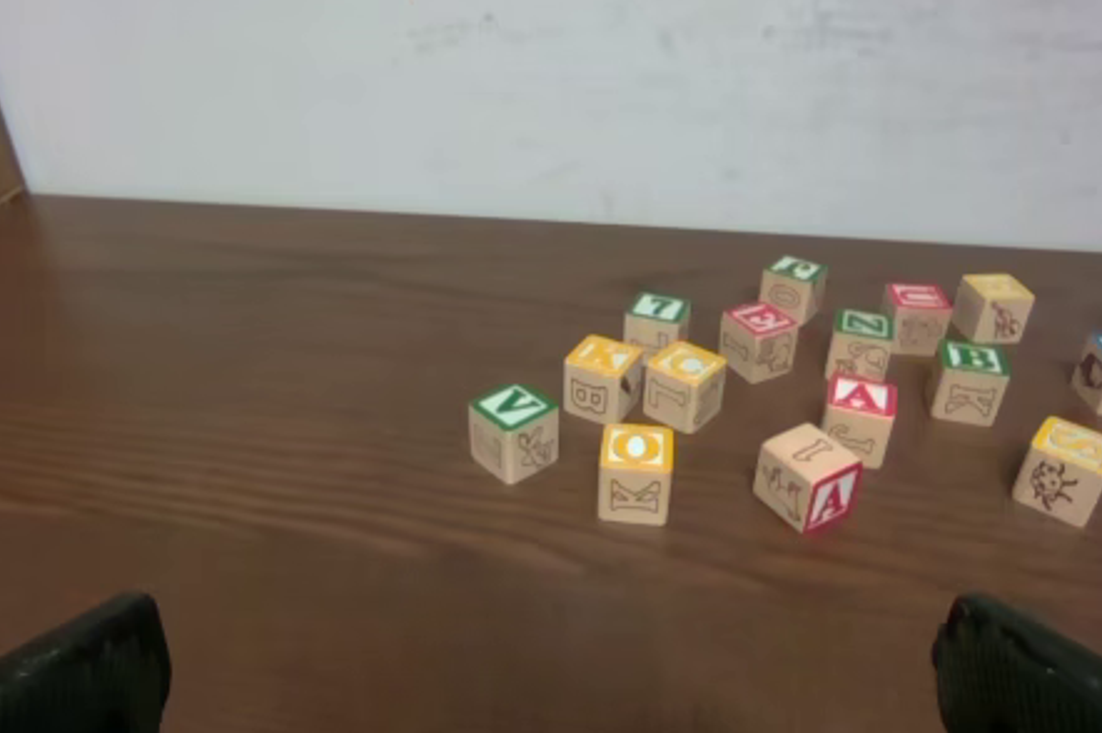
Operator: The yellow-faced cube at (634, 445), length end to end? A rough figure will do.
Robot: 0.04 m
Operator: Before I do anything, I need to know how wide the yellow-faced cube at (634, 445) is. A rough figure will do.
Robot: 0.03 m
Operator: the depth at the yellow-faced cube at (634, 445)? A rough figure will do.
Robot: 0.34 m
